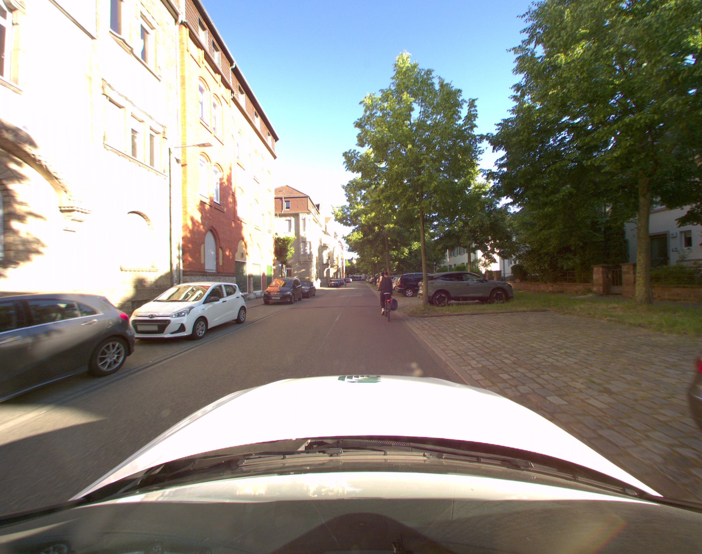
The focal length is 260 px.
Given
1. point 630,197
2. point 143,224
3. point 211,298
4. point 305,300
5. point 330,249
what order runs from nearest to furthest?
point 211,298 → point 630,197 → point 143,224 → point 305,300 → point 330,249

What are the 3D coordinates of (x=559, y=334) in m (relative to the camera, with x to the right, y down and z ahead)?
(4.55, 1.31, 5.86)

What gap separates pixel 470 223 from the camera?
19.4m

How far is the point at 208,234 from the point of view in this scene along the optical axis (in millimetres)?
13871

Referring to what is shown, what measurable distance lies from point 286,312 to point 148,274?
17.9 feet

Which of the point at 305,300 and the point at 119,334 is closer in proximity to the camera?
the point at 119,334

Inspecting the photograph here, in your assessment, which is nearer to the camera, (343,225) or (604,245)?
(604,245)

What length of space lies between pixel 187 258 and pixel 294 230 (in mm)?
30540

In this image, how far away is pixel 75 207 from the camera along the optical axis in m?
7.05

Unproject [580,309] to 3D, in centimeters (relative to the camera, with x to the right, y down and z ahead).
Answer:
(731, 110, 855)

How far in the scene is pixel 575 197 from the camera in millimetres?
9792

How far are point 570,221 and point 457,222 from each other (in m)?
10.6

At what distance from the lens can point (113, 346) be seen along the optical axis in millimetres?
4568

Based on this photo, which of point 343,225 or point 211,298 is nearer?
point 211,298

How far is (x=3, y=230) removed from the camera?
606 centimetres

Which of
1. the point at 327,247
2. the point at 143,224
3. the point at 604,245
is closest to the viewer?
the point at 143,224

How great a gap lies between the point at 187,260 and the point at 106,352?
8404 millimetres

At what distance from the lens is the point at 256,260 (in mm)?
20623

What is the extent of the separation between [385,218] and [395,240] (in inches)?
403

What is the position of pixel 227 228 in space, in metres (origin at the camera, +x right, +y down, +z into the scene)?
(-7.59, -2.75, 15.47)

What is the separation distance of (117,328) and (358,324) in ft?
18.7

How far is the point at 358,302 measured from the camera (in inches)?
621

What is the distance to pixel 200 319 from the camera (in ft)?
23.1
